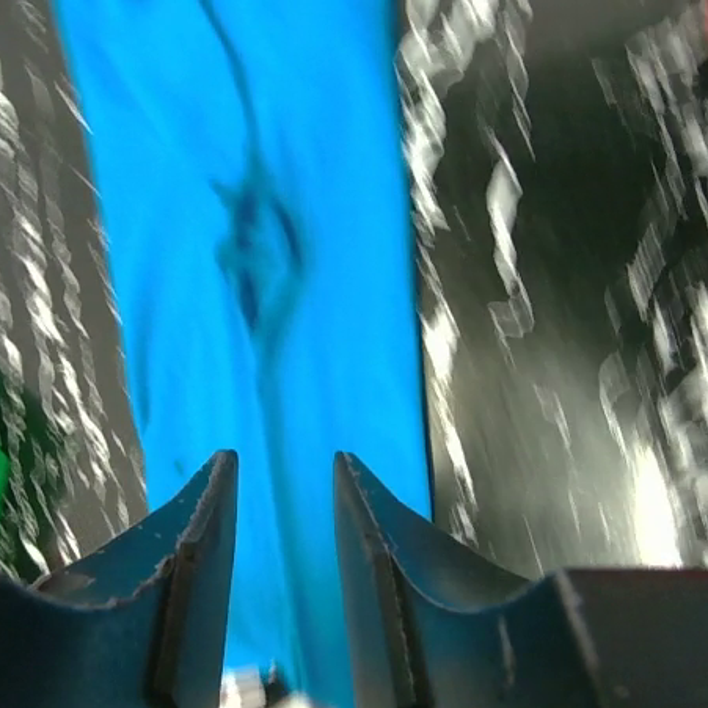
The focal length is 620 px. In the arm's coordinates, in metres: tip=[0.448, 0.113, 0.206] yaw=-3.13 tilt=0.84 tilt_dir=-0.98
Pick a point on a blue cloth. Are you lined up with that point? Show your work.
Blue cloth: at (244, 116)
Going straight down, the gripper lands at: (488, 356)
Gap right in the picture ~ -0.139 m
Gap up in the picture ~ 0.129 m
Picture right, in the arm's axes = (cos(yaw), sin(yaw)) = (cos(-3.13), sin(-3.13)) = (-1.000, -0.012)
Picture up, in the arm's axes = (-sin(yaw), cos(yaw)) = (0.012, -1.000)
Move = gap right * picture right + gap up * picture up = -0.139 * (-1.000, -0.012) + 0.129 * (0.012, -1.000) = (0.141, -0.127) m
Target = tip + move = (0.448, 0.113) + (0.141, -0.127) = (0.589, -0.014) m
Distance to move = sqrt(0.141**2 + (-0.127)**2) = 0.190 m
Lined up (within 0.02 m)? 0.190 >= 0.02, so no
